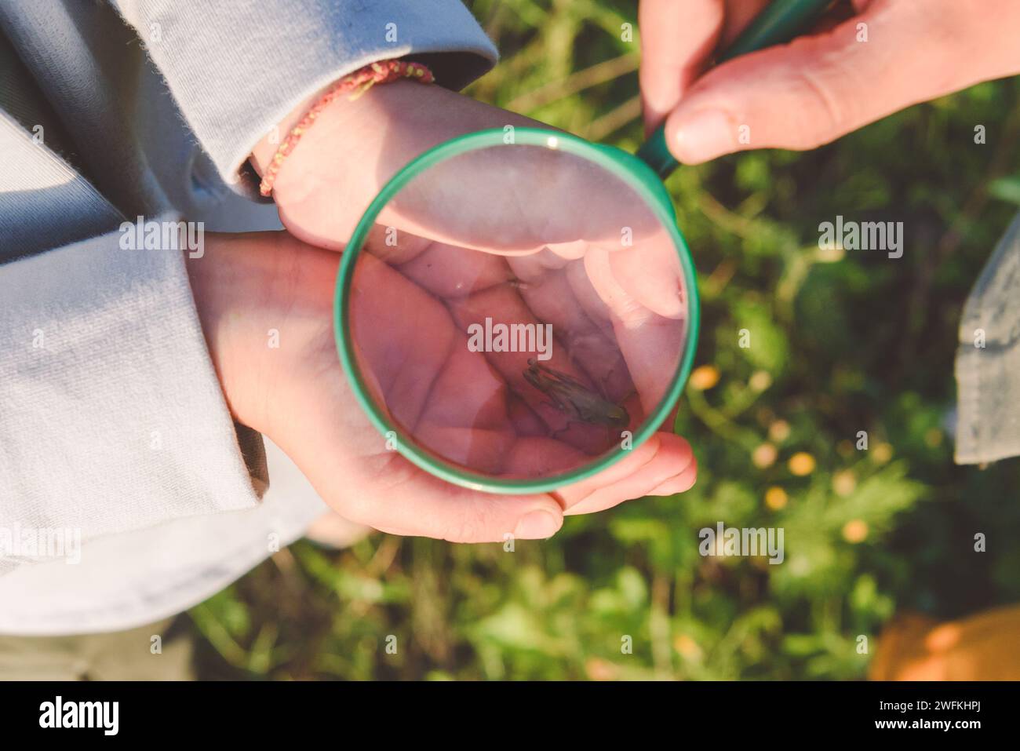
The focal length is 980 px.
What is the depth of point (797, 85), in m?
0.256
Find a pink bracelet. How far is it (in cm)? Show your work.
Location: (336, 91)
Endpoints: (258, 189), (419, 62)
Size in the image = √((419 - 258)² + (189 - 62)²) = 205 px
Real size ≈ 5.6 cm
Distance = focal length · real size / size in the image = 980 · 5.6 / 205 = 26.8 cm
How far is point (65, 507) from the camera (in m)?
0.266
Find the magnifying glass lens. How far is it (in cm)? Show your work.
Location: (515, 310)
Endpoints: (350, 356), (680, 267)
Size in the image = √((680 - 350)² + (356 - 267)²) = 342 px
Real size ≈ 9.0 cm
Distance = focal length · real size / size in the image = 980 · 9.0 / 342 = 25.8 cm
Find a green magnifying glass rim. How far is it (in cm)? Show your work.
Location: (505, 139)
Endpoints: (419, 466), (602, 145)
Size in the image = √((602 - 419)² + (466 - 145)²) = 369 px
Real size ≈ 9.1 cm
Distance = focal length · real size / size in the image = 980 · 9.1 / 369 = 24.2 cm
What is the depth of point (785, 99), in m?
0.255
